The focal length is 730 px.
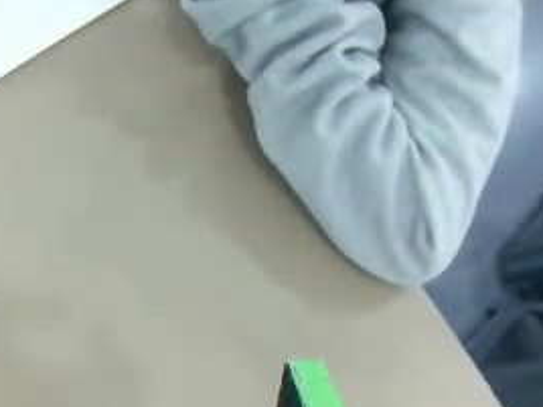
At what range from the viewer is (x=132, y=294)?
0.51 meters

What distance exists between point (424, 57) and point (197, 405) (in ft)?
0.98

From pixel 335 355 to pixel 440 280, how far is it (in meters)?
1.15

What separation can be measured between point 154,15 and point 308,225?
0.21 meters

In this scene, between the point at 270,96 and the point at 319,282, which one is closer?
the point at 270,96

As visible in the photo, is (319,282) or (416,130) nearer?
(416,130)

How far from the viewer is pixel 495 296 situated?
5.562 feet

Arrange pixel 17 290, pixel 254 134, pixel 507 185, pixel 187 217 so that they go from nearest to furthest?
pixel 17 290, pixel 187 217, pixel 254 134, pixel 507 185

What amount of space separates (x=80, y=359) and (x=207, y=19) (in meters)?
0.25

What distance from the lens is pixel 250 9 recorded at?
0.48 m

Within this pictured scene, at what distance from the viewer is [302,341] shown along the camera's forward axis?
0.55 meters

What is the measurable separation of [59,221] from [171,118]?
0.12 metres

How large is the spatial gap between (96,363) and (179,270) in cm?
9.1

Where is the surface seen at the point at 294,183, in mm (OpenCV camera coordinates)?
(17, -15, 536)

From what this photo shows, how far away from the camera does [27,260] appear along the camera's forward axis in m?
0.49

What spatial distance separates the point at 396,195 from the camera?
20.40 inches

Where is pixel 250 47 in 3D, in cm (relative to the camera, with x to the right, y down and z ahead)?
(-1.3, -10.7, 50.0)

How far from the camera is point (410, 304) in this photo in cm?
58.8

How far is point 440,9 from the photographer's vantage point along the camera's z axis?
514 mm

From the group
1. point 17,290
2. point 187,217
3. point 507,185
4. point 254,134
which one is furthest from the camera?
point 507,185

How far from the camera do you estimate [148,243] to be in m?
0.53

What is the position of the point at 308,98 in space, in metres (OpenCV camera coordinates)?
(0.026, -0.071, 0.500)
